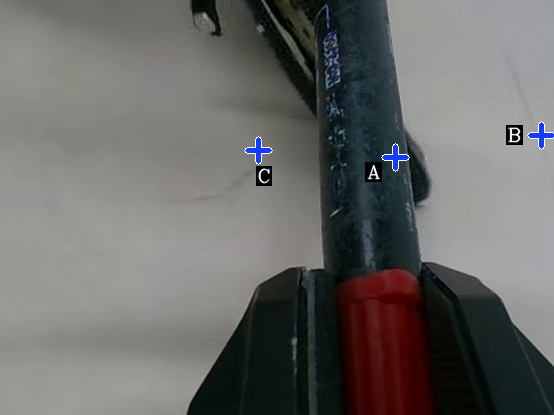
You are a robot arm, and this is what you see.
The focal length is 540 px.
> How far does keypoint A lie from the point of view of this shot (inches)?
4.0 inches
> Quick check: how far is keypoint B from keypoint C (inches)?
7.0 inches
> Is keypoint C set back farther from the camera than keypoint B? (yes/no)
No
